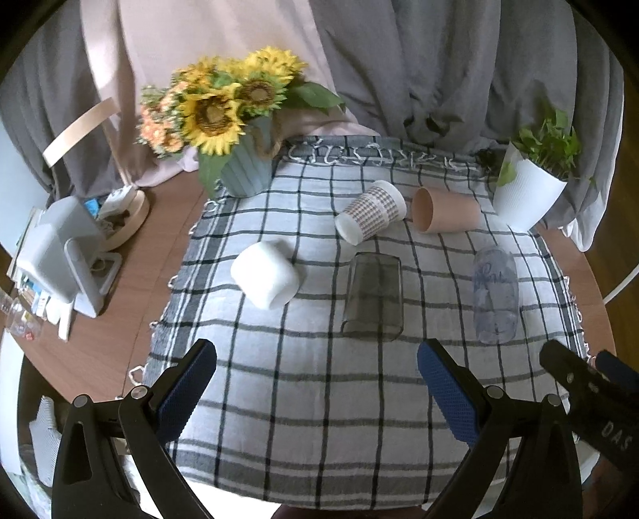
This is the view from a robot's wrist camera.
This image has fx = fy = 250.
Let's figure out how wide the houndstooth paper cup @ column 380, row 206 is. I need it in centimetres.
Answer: Just about 6 cm.
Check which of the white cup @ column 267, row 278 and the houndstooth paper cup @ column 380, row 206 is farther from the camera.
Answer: The houndstooth paper cup sits farther back.
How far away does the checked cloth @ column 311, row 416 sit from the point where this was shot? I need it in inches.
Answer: It's roughly 9 in from the lens.
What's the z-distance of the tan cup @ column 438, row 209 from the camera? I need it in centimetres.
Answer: It's roughly 32 cm from the lens.
